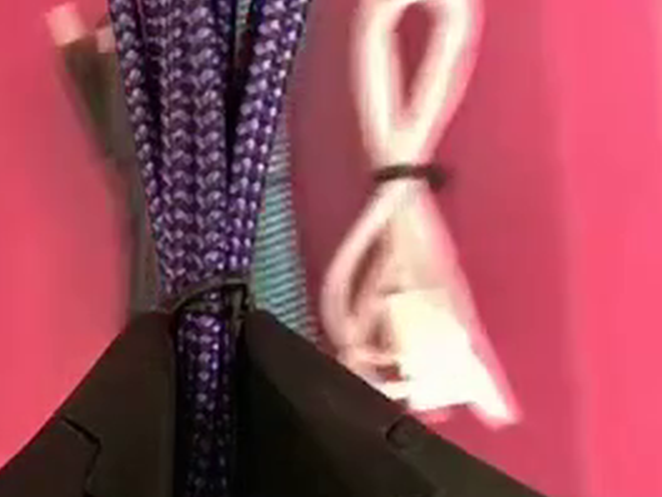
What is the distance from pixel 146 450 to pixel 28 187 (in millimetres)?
189

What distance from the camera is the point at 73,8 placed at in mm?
233

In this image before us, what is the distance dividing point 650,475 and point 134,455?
17.6cm

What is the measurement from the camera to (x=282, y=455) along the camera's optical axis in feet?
0.27

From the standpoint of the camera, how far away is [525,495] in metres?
0.07

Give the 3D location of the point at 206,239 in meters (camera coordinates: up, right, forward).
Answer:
(0.001, -0.015, 0.094)

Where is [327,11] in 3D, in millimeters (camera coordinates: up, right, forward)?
(65, -2, 226)

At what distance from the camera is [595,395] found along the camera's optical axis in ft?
0.71

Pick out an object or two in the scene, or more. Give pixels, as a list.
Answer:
- teal cable (277, 262)
- white cable (420, 249)
- purple cable (209, 51)

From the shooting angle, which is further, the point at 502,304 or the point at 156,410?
the point at 502,304

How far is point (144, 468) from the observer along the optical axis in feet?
0.21

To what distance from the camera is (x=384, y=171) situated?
0.21m

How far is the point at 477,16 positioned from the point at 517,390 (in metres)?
0.10

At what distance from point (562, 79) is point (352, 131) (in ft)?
0.17

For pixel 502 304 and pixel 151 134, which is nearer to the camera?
pixel 151 134

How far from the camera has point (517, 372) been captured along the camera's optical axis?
217 millimetres

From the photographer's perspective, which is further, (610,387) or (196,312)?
(610,387)

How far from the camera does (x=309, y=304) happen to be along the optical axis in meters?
0.22
